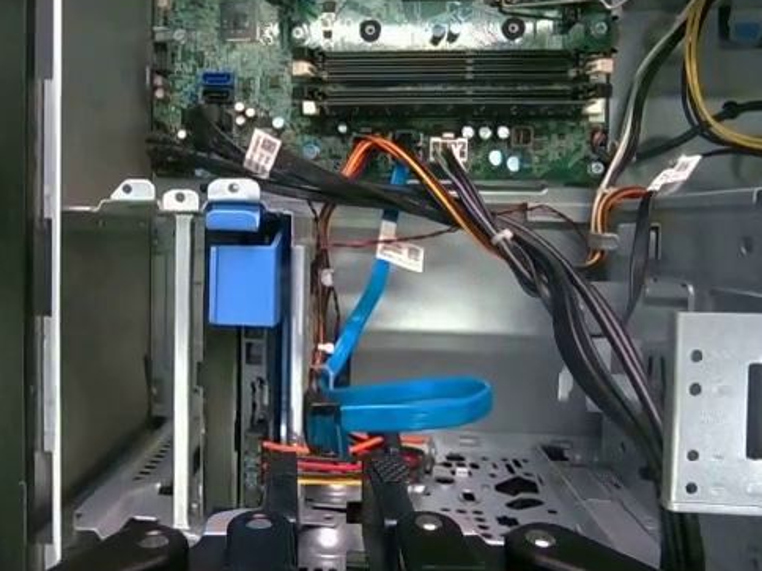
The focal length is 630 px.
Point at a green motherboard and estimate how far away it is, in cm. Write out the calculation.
Location: (388, 38)
Edge pixels: (156, 20), (611, 20)
Apparent span = 611 − 156 = 455 px
True span ≈ 24.3 cm
Depth = focal length × true span / apparent span = 630 × 24.3 / 455 = 33.6 cm
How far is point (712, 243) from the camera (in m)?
0.228
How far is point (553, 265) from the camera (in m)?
0.265
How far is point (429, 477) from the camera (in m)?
0.312
